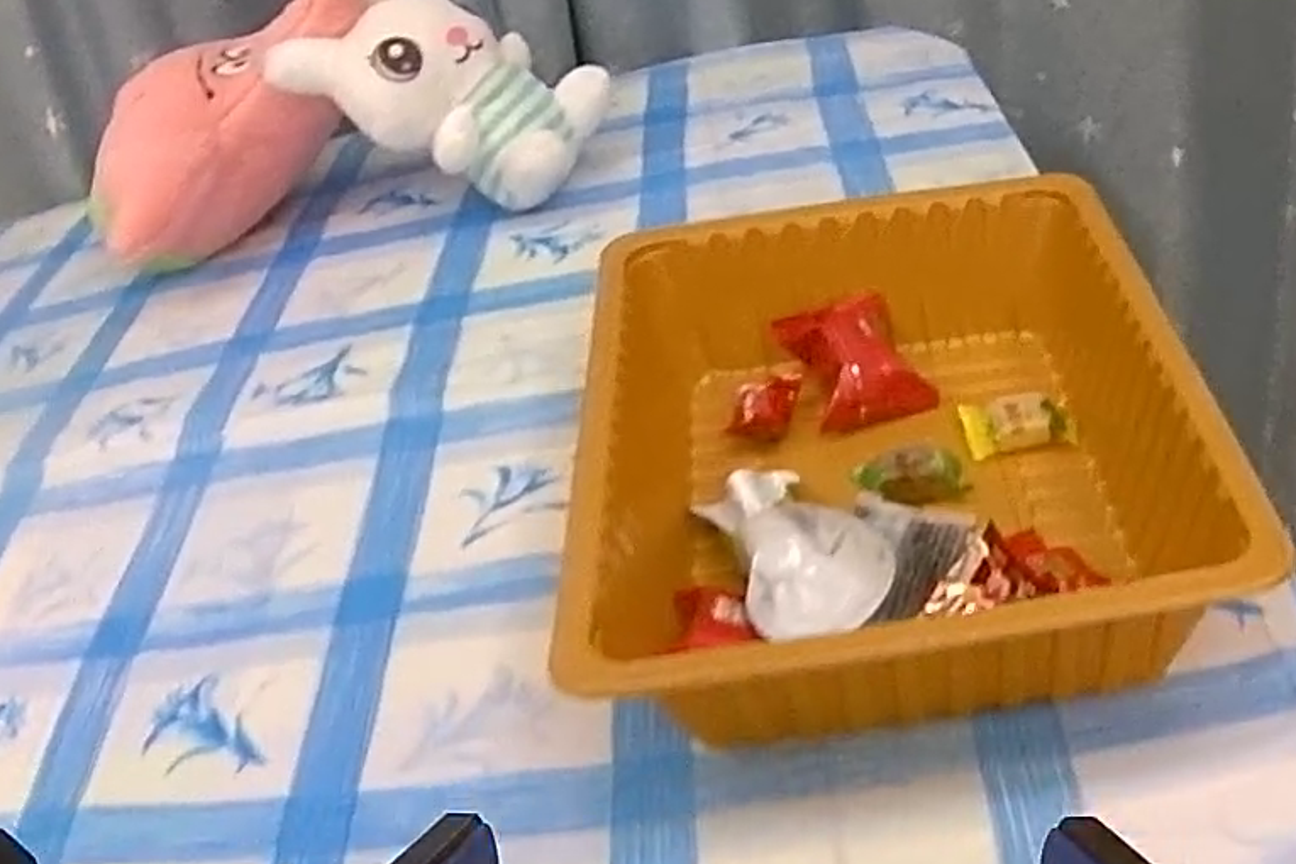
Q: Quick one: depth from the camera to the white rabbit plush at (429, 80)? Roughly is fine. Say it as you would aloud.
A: sixty-seven centimetres
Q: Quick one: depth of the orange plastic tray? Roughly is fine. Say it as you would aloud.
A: fifty-five centimetres
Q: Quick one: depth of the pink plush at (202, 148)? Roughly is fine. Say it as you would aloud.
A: sixty-nine centimetres
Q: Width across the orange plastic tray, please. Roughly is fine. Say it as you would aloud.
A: twenty-one centimetres
